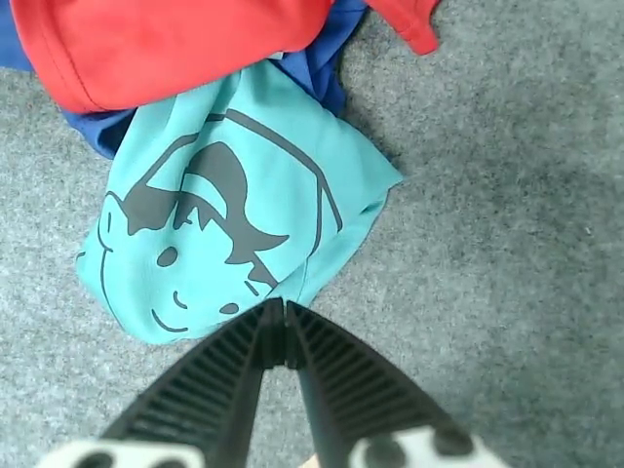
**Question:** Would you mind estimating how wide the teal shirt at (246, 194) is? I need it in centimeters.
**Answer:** 12.0

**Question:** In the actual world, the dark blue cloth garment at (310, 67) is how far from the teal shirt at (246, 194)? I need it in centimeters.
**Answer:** 6.9

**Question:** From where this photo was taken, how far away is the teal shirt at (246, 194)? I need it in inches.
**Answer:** 7.7

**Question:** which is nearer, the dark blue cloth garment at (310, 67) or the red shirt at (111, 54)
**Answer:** red shirt

